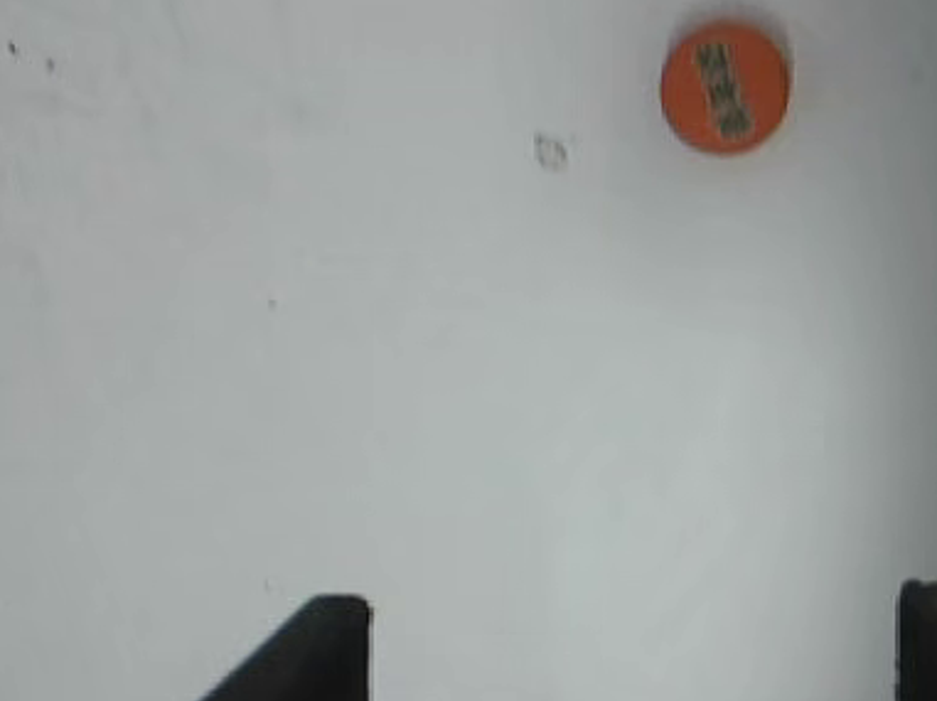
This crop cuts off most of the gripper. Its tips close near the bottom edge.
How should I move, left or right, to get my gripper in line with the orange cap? Right.
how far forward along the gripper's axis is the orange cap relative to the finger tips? 16.8cm.
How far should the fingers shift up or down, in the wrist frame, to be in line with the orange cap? 3.6cm up.
